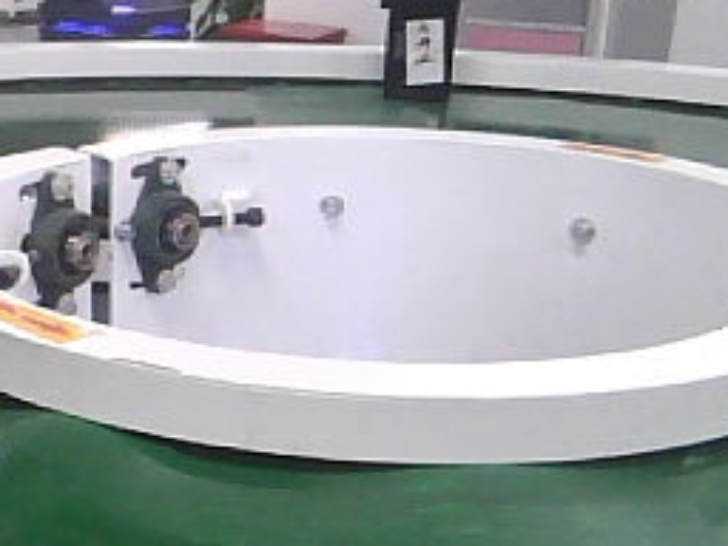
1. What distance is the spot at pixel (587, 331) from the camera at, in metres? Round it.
1.10
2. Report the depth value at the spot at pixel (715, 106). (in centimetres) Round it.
158
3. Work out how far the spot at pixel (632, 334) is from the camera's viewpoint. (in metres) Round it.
1.07
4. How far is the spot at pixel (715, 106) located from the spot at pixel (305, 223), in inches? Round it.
24
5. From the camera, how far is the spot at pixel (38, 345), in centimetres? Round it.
61
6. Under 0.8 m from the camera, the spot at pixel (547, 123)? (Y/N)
N.
